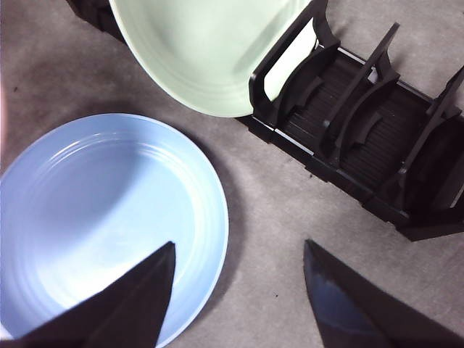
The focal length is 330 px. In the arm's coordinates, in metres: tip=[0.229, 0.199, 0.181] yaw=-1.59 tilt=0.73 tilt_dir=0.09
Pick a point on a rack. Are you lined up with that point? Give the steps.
Rack: at (362, 123)
Going straight down, the gripper lands at: (254, 275)
Error right in the image ≈ 0.098 m
Error up in the image ≈ 0.128 m
Image right, in the arm's axes = (cos(yaw), sin(yaw)) = (cos(-1.59), sin(-1.59)) = (-0.019, -1.000)
Image up, in the arm's axes = (-sin(yaw), cos(yaw)) = (1.000, -0.019)
Move = error right · image right + error up · image up = 0.098 · (-0.019, -1.000) + 0.128 · (1.000, -0.019) = (0.126, -0.100) m
Target = tip + move = (0.229, 0.199) + (0.126, -0.100) = (0.355, 0.099) m
Distance to move = √(0.126² + (-0.100)²) = 0.161 m
Lined up (within 0.02 m)? 0.161 ≥ 0.02, so no
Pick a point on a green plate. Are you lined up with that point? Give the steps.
Green plate: at (211, 51)
Going straight down, the gripper lands at: (254, 275)
Error right in the image ≈ -0.031 m
Error up in the image ≈ 0.174 m
Image right, in the arm's axes = (cos(yaw), sin(yaw)) = (cos(-1.59), sin(-1.59)) = (-0.019, -1.000)
Image up, in the arm's axes = (-sin(yaw), cos(yaw)) = (1.000, -0.019)
Move = error right · image right + error up · image up = -0.031 · (-0.019, -1.000) + 0.174 · (1.000, -0.019) = (0.175, 0.028) m
Target = tip + move = (0.229, 0.199) + (0.175, 0.028) = (0.404, 0.227) m
Distance to move = √(0.175² + 0.028²) = 0.177 m
Lined up (within 0.02 m)? 0.177 ≥ 0.02, so no
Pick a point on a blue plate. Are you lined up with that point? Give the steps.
Blue plate: at (102, 218)
Going straight down, the gripper lands at: (254, 275)
Error right in the image ≈ -0.128 m
Error up in the image ≈ 0.045 m
Image right, in the arm's axes = (cos(yaw), sin(yaw)) = (cos(-1.59), sin(-1.59)) = (-0.019, -1.000)
Image up, in the arm's axes = (-sin(yaw), cos(yaw)) = (1.000, -0.019)
Move = error right · image right + error up · image up = -0.128 · (-0.019, -1.000) + 0.045 · (1.000, -0.019) = (0.047, 0.127) m
Target = tip + move = (0.229, 0.199) + (0.047, 0.127) = (0.276, 0.326) m
Distance to move = √(0.047² + 0.127²) = 0.135 m
Lined up (within 0.02 m)? 0.135 ≥ 0.02, so no
